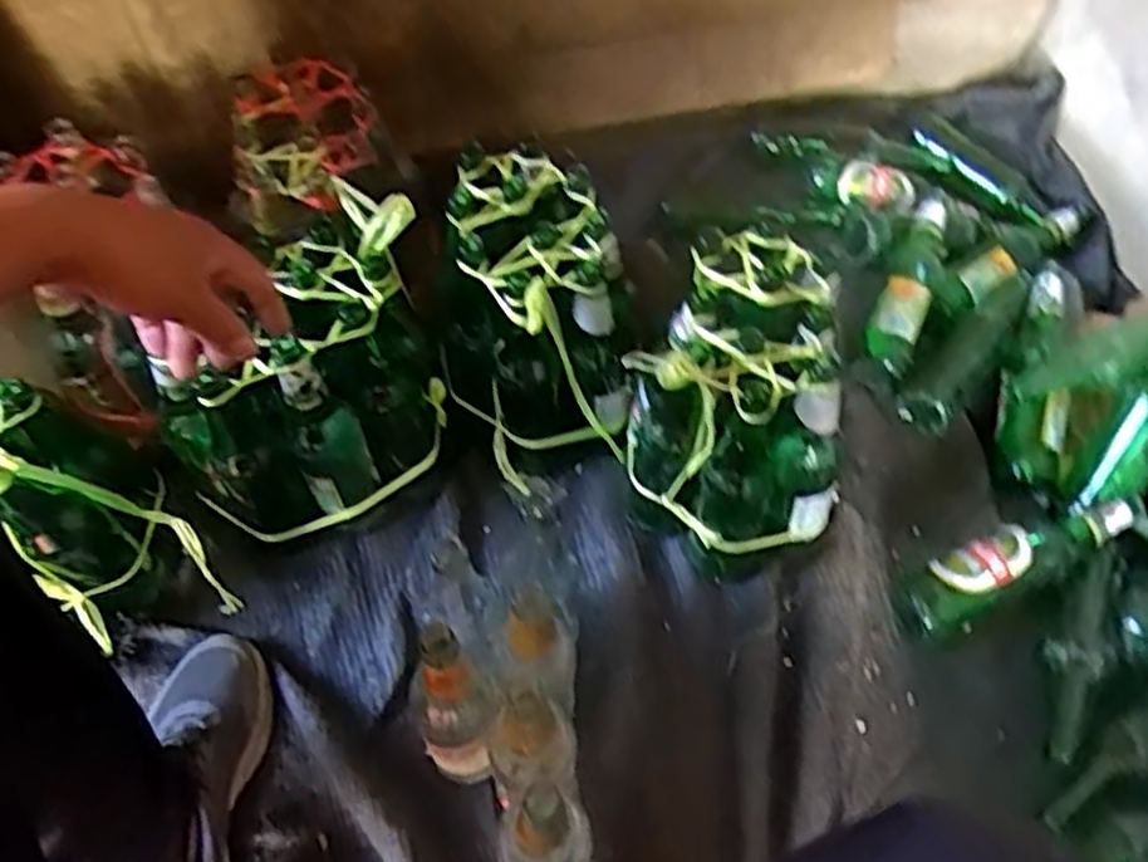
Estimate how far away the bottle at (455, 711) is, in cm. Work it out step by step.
Edge pixels: (450, 628), (450, 779)
Physical size: about 12.1 cm
Size in pixels = 779 - 628 = 151 px
Focal length: about 910 px
Distance = focal length * physical size / size in pixels = 910 * 12.1 / 151 = 72.9 cm
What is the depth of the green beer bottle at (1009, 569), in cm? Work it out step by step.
Edge pixels: (905, 621), (1141, 503)
Physical size: about 26.0 cm
Size in pixels = sqrt((1141 - 905)^2 + (621 - 503)^2) = 264 px
Distance = focal length * physical size / size in pixels = 910 * 26.0 / 264 = 89.6 cm
